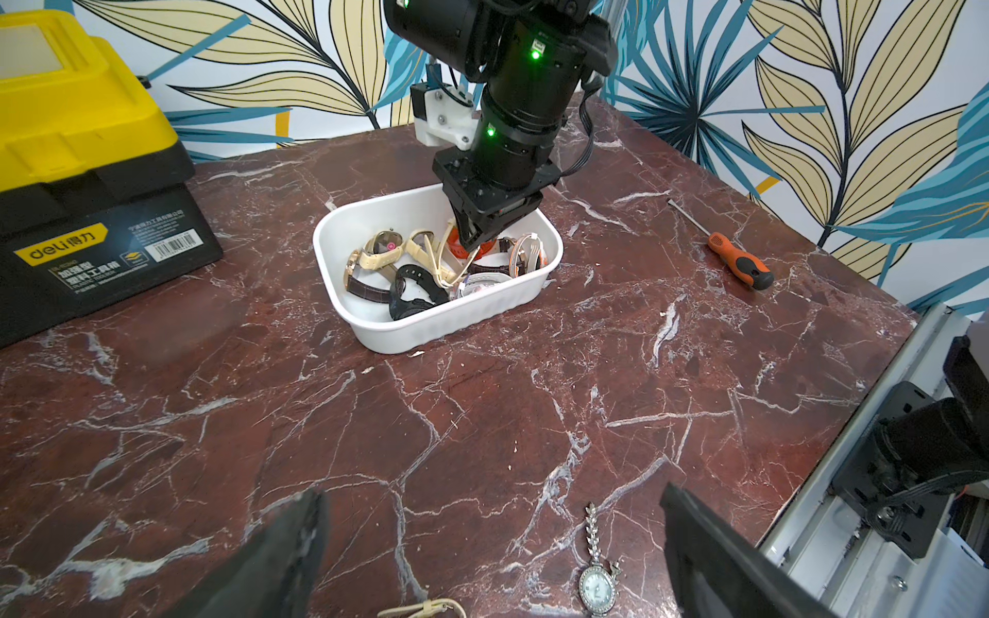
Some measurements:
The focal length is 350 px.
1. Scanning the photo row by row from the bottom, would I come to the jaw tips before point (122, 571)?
No.
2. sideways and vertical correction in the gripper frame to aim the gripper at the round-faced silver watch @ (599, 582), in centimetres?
The in-plane displacement from the gripper axis to the round-faced silver watch @ (599, 582) amounts to 8 centimetres right and 20 centimetres down.
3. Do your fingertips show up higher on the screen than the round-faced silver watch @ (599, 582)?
Yes.
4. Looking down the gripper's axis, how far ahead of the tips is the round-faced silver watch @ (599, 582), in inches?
Depth-wise, along the approach, the round-faced silver watch @ (599, 582) lies in front of the fingers by 3 inches.
